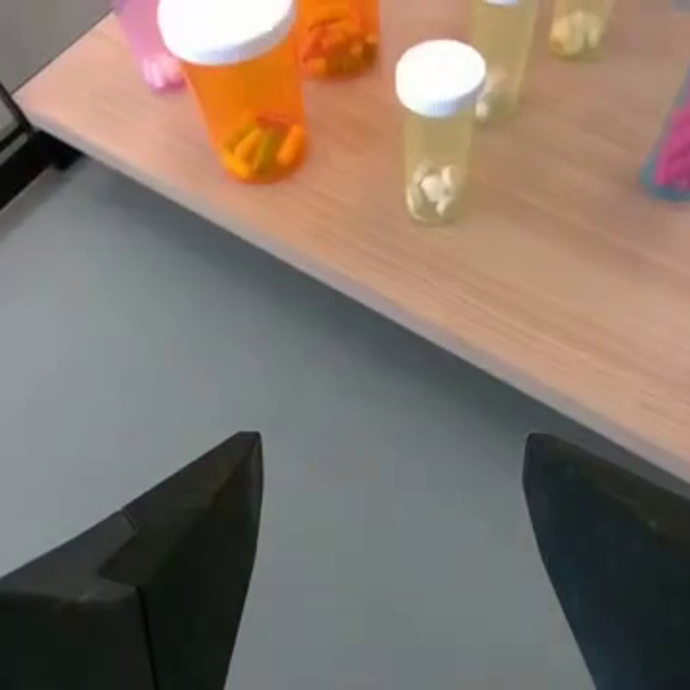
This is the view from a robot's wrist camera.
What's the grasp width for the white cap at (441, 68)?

2.6 cm

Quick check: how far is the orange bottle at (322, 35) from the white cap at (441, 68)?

9.3 cm

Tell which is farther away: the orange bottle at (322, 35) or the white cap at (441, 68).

the orange bottle

